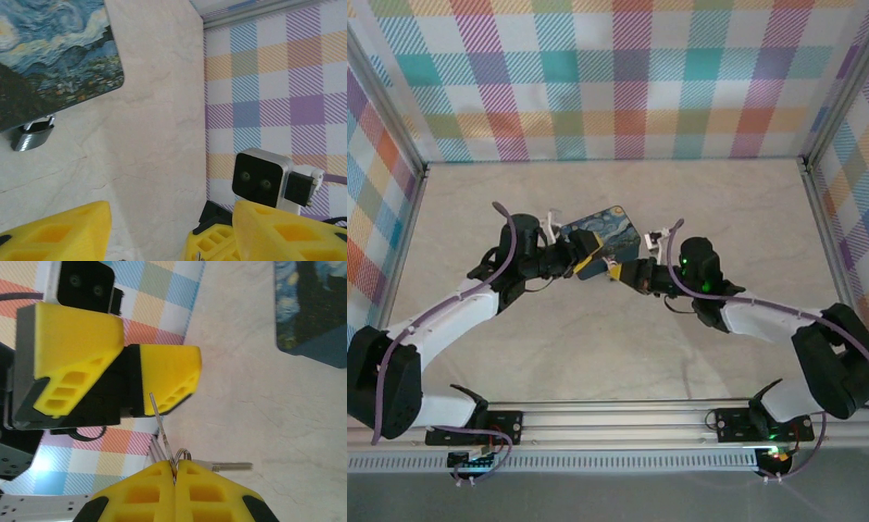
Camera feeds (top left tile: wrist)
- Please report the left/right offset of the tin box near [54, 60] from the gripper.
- Maybe 9.1 centimeters to the left.
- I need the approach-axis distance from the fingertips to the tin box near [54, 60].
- Approx. 10.5 centimeters.
